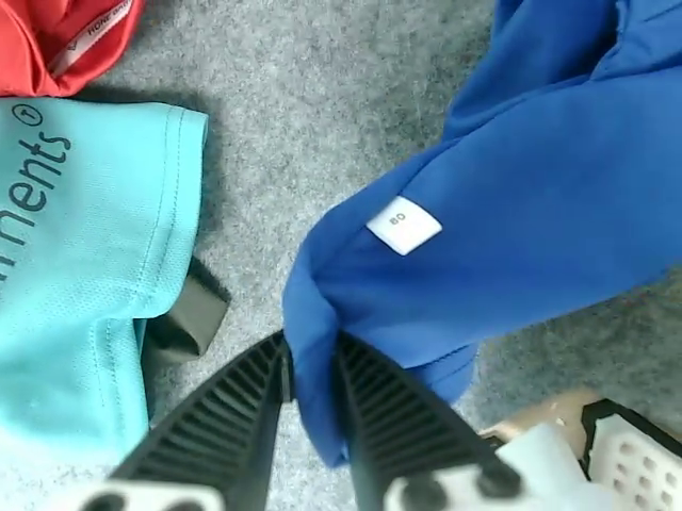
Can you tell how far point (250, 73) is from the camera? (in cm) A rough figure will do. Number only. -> 22
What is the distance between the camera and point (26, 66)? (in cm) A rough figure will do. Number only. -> 17
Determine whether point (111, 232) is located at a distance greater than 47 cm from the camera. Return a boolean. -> false
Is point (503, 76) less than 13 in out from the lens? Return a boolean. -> true
